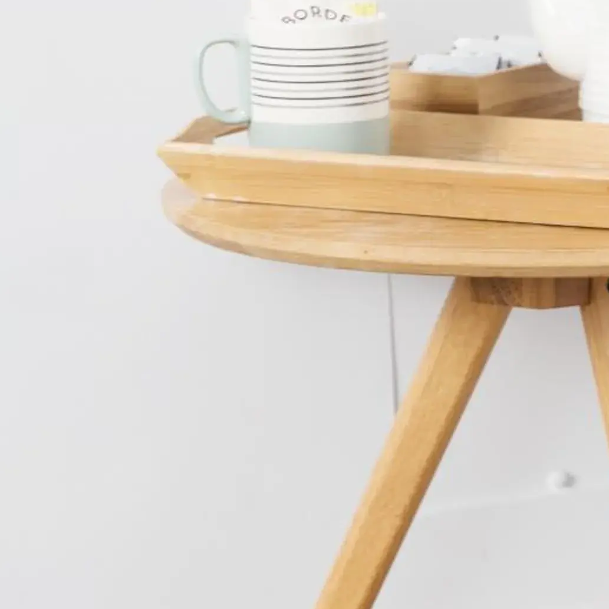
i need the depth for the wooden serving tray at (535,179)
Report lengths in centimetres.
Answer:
That's 147.0 cm.
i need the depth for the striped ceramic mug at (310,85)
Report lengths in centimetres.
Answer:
That's 155.4 cm.
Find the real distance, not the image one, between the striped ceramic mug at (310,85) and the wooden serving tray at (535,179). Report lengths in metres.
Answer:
The distance is about 0.161 m.
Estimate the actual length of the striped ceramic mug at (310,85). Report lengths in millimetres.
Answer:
around 108 mm
